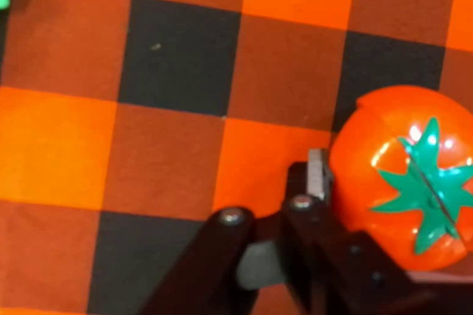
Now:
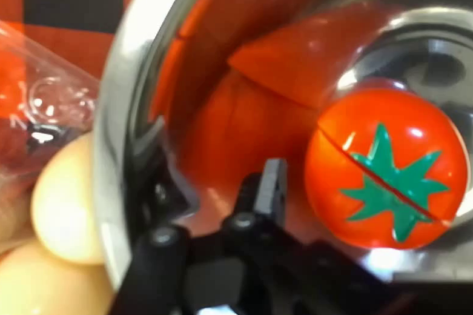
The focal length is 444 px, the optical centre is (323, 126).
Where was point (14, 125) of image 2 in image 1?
out of view
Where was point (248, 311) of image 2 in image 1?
on the gripper
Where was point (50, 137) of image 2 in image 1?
out of view
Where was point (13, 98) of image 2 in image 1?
out of view
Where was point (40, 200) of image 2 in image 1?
out of view
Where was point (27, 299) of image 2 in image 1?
out of view
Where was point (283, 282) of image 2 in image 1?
on the gripper
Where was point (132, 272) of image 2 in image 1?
on the gripper
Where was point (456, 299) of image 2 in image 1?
on the gripper
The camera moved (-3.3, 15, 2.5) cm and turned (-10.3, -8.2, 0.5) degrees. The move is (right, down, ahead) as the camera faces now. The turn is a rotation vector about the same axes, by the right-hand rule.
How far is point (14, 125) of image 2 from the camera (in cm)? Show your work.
In image 1: out of view, so can't triangulate
Depth ≈ 18.8 cm
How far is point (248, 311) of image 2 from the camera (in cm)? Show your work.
In image 1: it moves with the camera, so can't triangulate
Depth ≈ 11.4 cm
